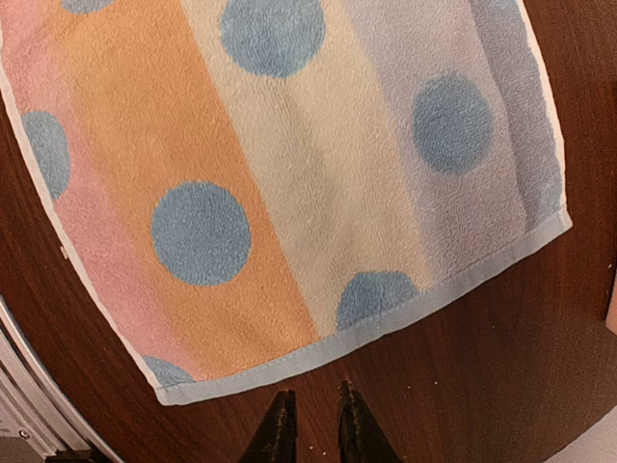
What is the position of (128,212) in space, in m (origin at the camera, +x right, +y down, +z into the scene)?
(-0.080, -0.007, 0.125)

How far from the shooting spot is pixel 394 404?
0.17 metres

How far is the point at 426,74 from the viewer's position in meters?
0.12

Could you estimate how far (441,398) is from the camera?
0.17 metres

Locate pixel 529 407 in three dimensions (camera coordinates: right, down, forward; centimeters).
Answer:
(17.5, 14.3, 19.6)

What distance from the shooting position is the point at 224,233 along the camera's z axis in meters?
0.13

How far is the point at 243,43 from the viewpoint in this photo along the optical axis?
4.47 inches

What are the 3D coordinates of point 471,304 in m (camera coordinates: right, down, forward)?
(0.085, 0.040, 0.158)

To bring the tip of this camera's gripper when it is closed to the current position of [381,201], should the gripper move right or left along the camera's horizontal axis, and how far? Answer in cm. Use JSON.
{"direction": "right", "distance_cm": 2.7}

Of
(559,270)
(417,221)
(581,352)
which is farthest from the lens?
(581,352)

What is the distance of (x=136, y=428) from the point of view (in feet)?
0.52

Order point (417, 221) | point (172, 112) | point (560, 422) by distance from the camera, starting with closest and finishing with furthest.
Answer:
point (172, 112) < point (417, 221) < point (560, 422)

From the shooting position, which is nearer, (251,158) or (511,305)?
(251,158)

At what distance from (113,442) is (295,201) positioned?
204 mm

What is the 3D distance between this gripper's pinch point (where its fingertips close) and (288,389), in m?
0.07

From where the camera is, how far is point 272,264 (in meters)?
0.14

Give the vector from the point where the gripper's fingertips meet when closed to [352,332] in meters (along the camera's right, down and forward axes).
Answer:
(0.017, -0.005, 0.061)

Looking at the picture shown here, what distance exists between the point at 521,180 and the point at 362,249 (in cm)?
9.1

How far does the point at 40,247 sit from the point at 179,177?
88mm

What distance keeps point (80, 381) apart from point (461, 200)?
0.760 feet

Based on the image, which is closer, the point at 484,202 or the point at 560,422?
the point at 484,202

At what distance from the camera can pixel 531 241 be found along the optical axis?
0.502 ft

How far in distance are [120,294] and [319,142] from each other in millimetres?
115

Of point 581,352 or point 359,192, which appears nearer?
point 359,192

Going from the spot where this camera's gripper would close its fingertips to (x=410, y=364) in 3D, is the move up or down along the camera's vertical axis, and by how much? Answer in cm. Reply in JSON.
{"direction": "down", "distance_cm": 1.9}

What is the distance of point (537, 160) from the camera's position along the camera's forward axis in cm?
14.1

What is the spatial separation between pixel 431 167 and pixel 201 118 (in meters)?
0.10
